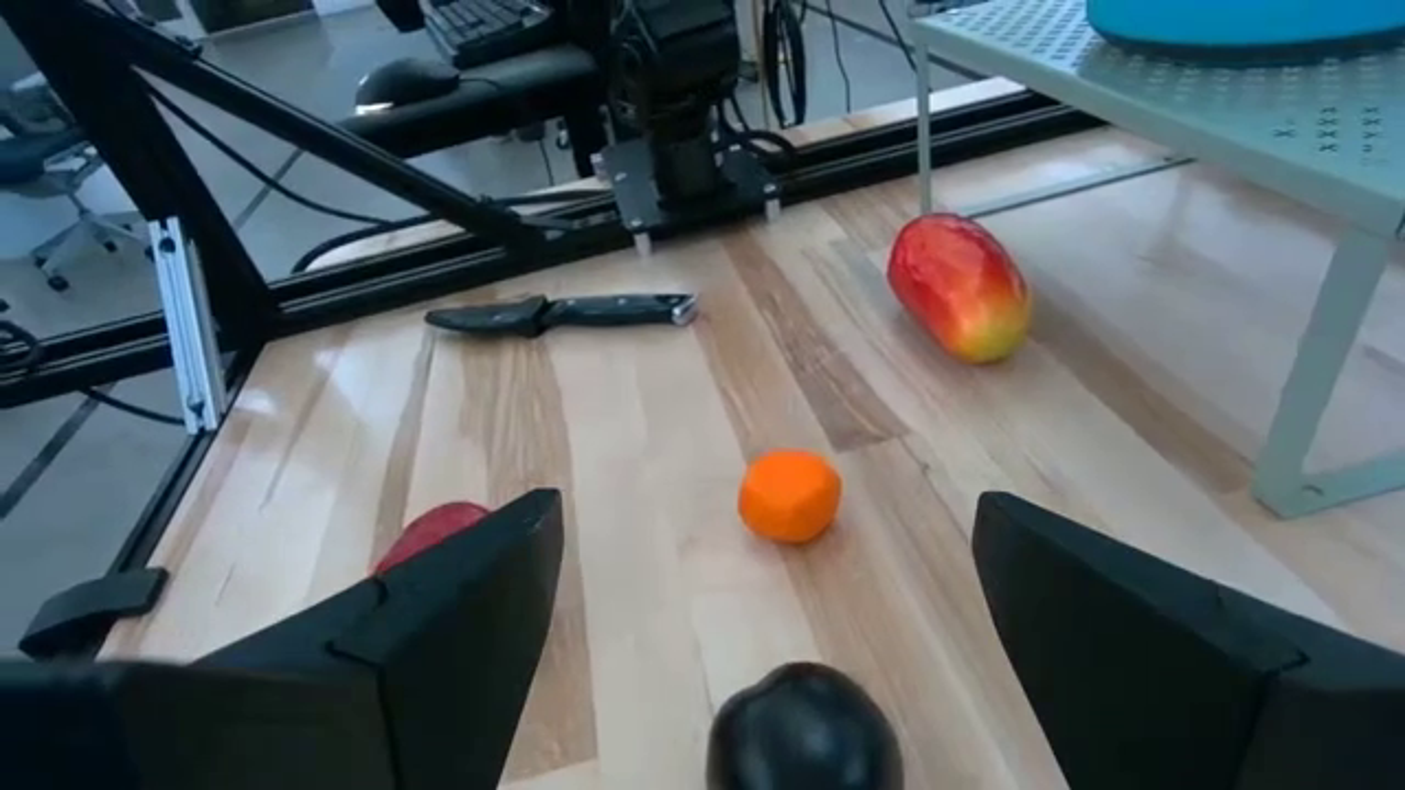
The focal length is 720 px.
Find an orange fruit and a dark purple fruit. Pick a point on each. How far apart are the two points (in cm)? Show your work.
Orange fruit: pixel (787, 501), depth ≈ 29.3 cm
Dark purple fruit: pixel (802, 731), depth ≈ 20.2 cm
Gap in the image plane ≈ 5.3 cm
Depth gap = 29.3 - 20.2 = 9.1 cm
Distance = sqrt(gap in the image plane^2 + depth gap^2) = sqrt(5.3^2 + 9.1^2) = 10.5 cm
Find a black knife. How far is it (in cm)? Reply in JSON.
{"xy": [530, 317], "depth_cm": 48.1}
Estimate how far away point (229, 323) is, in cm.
53.1
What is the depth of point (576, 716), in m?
0.266
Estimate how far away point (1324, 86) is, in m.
0.263
